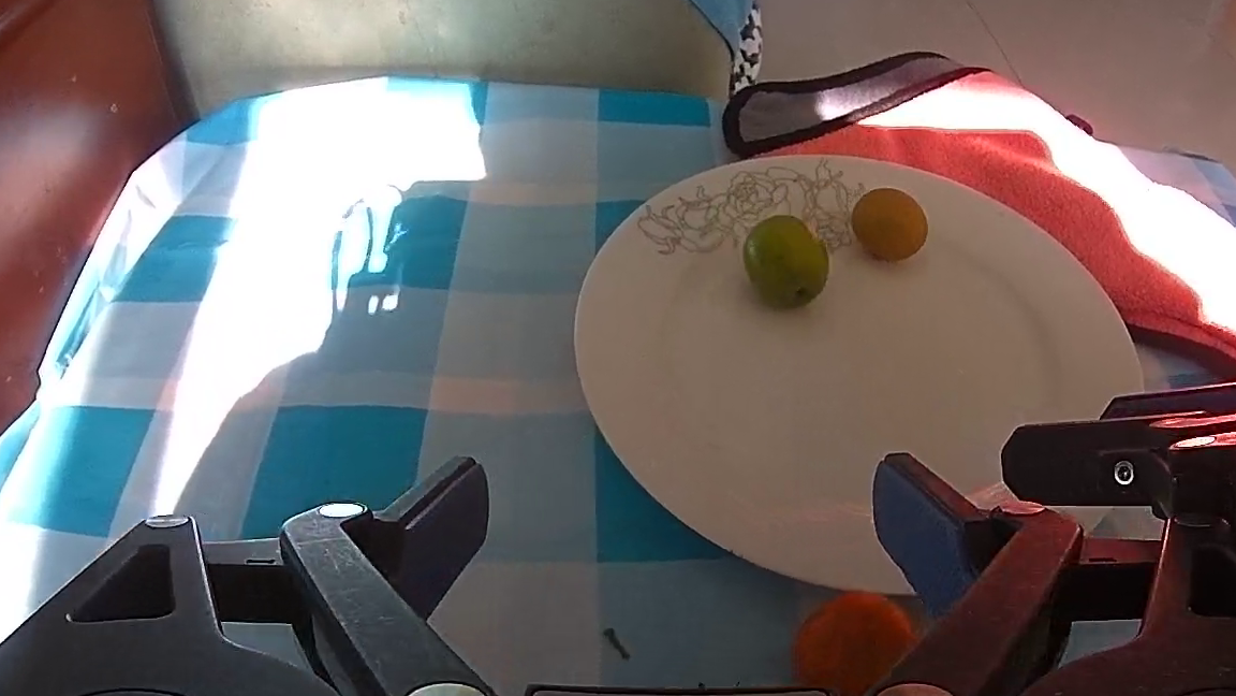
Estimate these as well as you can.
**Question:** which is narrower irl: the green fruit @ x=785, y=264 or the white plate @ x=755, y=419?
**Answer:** the green fruit

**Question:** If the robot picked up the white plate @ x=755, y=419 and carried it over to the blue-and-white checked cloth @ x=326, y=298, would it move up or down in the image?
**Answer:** up

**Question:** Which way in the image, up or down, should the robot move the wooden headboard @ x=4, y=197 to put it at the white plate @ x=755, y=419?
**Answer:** down

